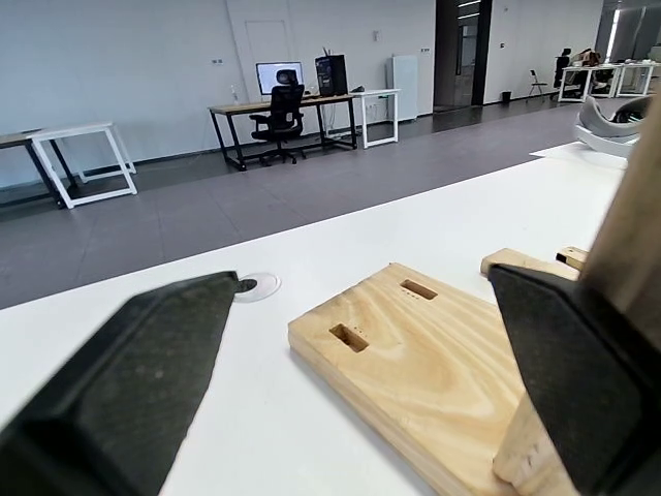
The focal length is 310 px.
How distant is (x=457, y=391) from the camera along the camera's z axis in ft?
0.645

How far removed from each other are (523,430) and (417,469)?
2.93 inches

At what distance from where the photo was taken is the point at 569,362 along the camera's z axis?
0.063m

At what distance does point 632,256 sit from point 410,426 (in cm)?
15.0

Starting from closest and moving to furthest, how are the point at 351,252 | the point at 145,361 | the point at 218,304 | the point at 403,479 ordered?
1. the point at 145,361
2. the point at 218,304
3. the point at 403,479
4. the point at 351,252

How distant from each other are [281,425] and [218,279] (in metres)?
0.168

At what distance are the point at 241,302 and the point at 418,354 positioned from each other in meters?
0.206

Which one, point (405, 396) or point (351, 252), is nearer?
point (405, 396)

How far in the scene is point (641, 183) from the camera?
0.219ft

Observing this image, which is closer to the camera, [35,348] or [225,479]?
[225,479]

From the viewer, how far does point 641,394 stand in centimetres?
4.7

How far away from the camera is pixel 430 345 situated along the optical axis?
229 millimetres

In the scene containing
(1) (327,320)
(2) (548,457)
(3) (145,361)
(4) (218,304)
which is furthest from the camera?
(1) (327,320)

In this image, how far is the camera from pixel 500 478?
154 mm

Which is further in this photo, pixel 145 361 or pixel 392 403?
pixel 392 403

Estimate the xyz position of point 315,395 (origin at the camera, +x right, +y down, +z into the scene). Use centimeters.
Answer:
(-2.2, 9.8, 23.4)

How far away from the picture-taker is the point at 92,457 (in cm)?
4.7

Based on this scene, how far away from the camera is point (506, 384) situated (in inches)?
7.74

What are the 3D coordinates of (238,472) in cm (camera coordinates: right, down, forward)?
(-6.6, 13.0, 19.5)

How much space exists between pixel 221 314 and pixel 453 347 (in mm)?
184

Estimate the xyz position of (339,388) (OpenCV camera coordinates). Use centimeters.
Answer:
(-0.4, 8.9, 22.5)

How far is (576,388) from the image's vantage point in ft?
0.201

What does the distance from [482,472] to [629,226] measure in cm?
14.4
